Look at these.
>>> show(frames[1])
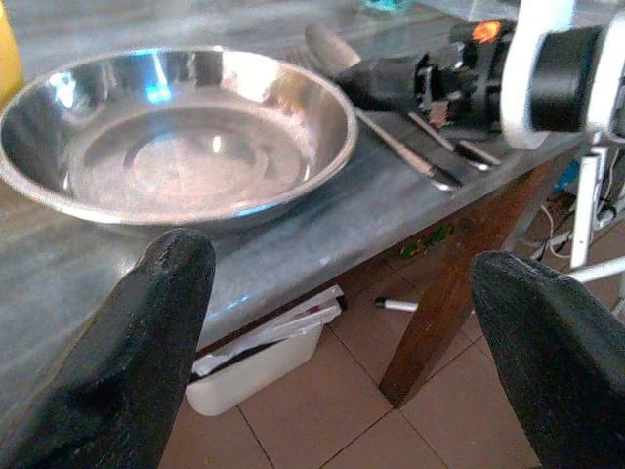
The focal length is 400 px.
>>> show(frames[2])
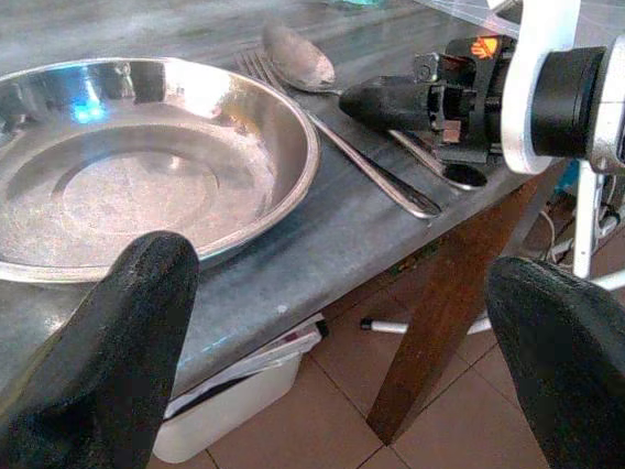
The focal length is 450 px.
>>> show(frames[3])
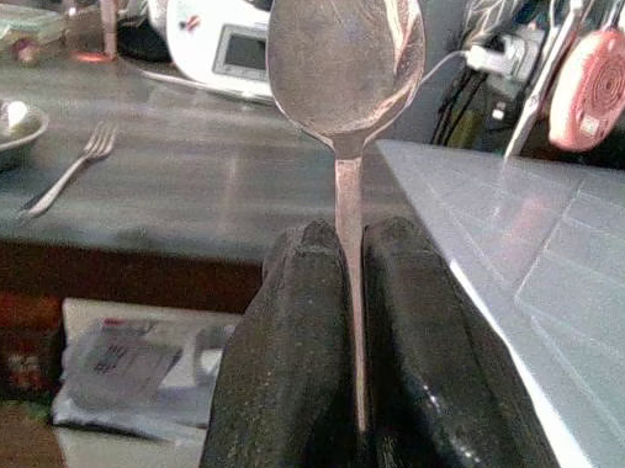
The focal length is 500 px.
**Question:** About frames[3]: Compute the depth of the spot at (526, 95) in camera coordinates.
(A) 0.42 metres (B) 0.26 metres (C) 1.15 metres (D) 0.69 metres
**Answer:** D

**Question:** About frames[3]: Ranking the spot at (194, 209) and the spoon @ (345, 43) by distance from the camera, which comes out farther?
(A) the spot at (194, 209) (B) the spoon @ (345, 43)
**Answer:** A

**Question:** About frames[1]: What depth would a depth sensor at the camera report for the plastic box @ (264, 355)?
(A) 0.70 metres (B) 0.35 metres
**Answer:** A

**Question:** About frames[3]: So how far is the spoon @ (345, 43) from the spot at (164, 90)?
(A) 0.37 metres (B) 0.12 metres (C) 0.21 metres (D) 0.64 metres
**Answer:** D

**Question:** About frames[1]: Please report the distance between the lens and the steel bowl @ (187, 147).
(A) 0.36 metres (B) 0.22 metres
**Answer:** B

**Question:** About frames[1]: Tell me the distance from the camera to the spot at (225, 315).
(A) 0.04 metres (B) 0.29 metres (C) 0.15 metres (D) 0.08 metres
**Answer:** C

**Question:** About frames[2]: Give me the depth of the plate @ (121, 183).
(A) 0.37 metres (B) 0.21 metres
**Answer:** B

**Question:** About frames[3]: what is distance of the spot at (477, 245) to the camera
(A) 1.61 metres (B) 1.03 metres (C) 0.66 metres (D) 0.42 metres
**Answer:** D

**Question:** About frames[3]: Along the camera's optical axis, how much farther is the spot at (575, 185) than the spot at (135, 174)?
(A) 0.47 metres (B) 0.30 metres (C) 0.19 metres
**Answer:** C

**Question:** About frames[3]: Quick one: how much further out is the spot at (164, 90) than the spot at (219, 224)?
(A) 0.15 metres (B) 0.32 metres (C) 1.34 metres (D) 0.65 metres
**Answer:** B

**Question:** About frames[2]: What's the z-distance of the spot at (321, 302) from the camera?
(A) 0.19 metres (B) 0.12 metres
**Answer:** A

